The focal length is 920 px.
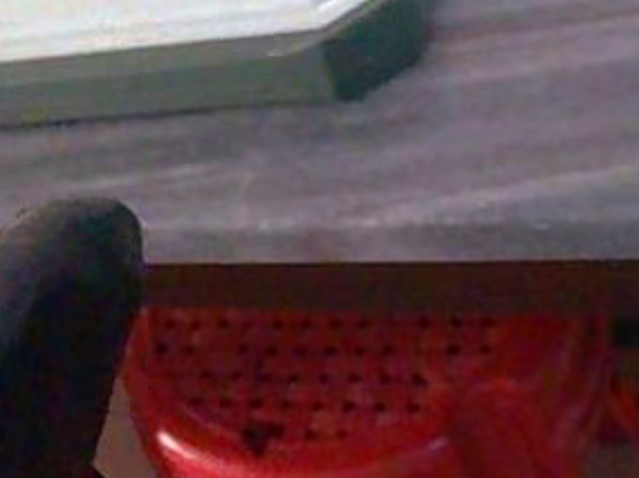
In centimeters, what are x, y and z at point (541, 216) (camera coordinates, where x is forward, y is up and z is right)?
(20.5, 0.5, 5.1)

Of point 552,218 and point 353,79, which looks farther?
point 353,79

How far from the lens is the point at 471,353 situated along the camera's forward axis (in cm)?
47.0

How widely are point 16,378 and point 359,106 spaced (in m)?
0.184

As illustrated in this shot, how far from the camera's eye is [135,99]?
266 mm

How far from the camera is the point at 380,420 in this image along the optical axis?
0.468m

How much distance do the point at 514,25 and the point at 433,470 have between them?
28.1cm

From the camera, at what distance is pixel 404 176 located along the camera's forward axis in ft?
0.738

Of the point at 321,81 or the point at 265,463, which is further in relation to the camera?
the point at 265,463

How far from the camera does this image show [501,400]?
460 millimetres

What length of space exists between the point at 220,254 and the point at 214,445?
11.00 inches

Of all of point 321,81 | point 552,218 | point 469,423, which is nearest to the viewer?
point 552,218

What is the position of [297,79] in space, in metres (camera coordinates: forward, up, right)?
(0.247, 0.043, -0.006)

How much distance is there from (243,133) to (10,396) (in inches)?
7.39

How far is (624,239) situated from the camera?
0.654ft

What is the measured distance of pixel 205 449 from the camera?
0.496m

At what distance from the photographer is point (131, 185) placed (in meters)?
0.254

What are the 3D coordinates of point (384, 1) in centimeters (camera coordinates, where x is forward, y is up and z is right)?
(24.3, 6.4, 1.8)

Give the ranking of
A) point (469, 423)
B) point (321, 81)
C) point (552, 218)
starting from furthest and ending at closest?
point (469, 423), point (321, 81), point (552, 218)

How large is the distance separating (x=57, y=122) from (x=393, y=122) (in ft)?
0.356

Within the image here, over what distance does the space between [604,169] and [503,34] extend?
2.34 inches

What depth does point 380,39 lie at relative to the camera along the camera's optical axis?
0.245 m

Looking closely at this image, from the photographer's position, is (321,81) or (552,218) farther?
(321,81)
